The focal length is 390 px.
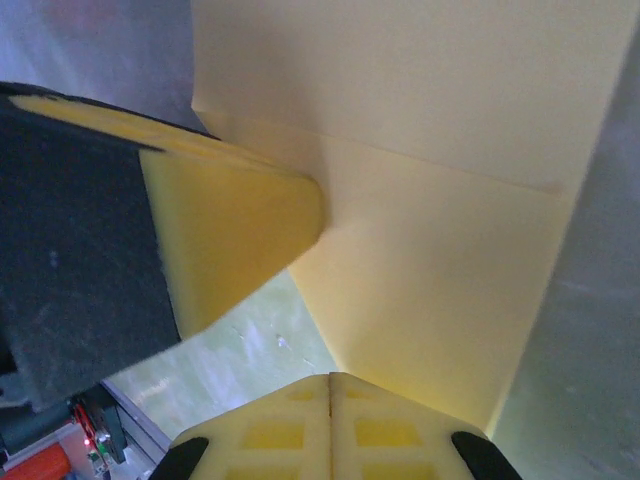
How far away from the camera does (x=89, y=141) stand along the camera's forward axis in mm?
61

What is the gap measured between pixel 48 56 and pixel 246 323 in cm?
15.9

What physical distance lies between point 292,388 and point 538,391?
0.158 feet

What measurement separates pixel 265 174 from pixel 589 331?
0.064 metres

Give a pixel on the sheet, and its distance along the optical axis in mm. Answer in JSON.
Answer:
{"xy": [440, 270], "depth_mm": 78}

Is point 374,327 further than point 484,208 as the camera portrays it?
Yes

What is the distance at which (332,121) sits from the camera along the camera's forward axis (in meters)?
0.084

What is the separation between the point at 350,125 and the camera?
0.082 meters

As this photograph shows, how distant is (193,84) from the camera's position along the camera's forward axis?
11.3 cm

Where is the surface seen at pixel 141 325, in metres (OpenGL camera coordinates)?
(-0.033, -0.015, -0.070)

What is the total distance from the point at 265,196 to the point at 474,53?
1.76 inches

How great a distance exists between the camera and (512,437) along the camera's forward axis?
79mm

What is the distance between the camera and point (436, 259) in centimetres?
7.8

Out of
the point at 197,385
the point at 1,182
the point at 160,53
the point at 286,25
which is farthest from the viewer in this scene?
the point at 197,385

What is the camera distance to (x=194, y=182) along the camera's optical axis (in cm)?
6.7

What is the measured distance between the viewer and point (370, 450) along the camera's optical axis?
0.196 ft

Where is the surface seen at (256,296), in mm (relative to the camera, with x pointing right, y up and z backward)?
(-21, -18, -125)
